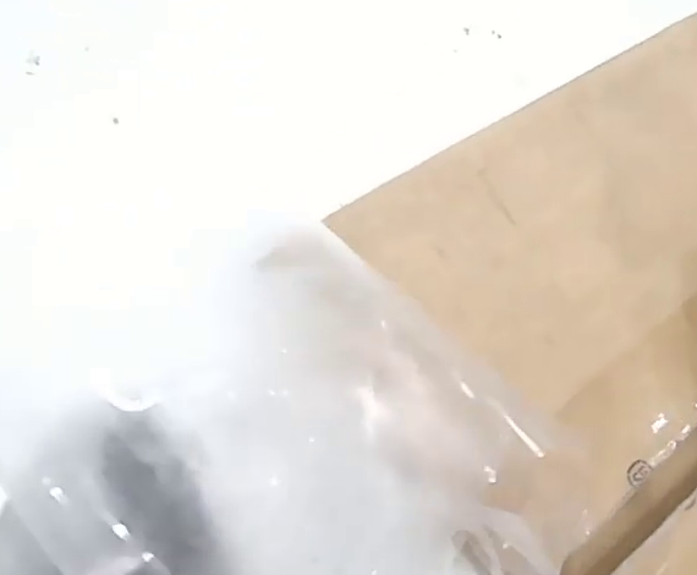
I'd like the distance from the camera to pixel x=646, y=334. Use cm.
17.4cm
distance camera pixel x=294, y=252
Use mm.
172mm
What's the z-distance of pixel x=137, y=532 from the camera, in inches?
3.4in
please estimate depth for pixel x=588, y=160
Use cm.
19.2cm
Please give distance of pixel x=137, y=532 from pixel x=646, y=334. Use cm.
15.4cm
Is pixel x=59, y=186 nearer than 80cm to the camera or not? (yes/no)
yes
